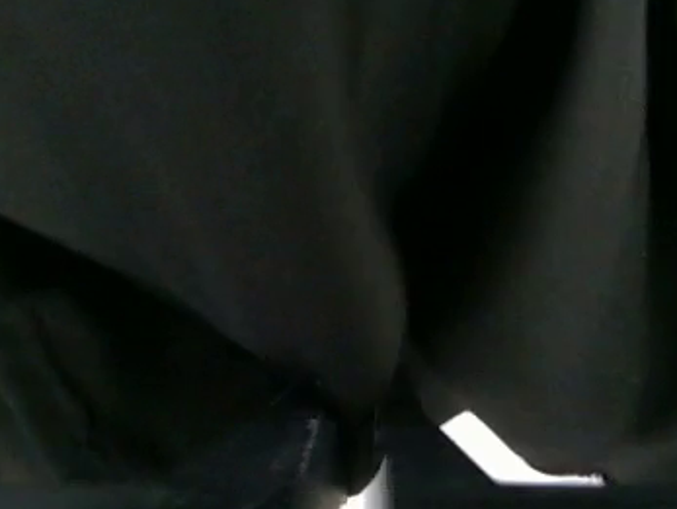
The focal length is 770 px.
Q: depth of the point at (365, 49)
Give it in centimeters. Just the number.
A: 12
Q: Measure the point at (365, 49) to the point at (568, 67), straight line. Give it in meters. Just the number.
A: 0.04
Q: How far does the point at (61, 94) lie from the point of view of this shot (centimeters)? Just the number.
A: 12
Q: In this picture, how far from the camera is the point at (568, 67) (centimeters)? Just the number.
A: 13
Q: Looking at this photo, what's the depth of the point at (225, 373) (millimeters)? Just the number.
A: 138
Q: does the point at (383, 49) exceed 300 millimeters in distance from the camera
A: no
